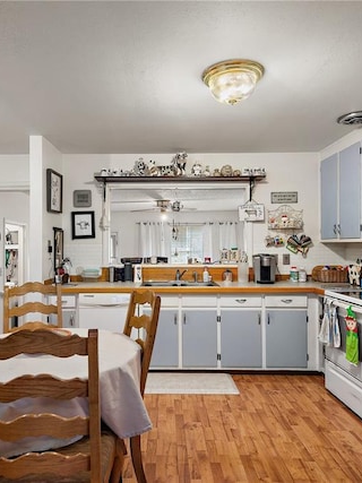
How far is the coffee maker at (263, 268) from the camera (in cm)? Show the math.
Edge pixels: (265, 253), (265, 284)
Physical size ≈ 33.5 cm
Size in the image = 284 - 253 = 31 px
Focal length ≈ 370 px
Depth = focal length · physical size / size in the image = 370 · 33.5 / 31 = 399.8 cm
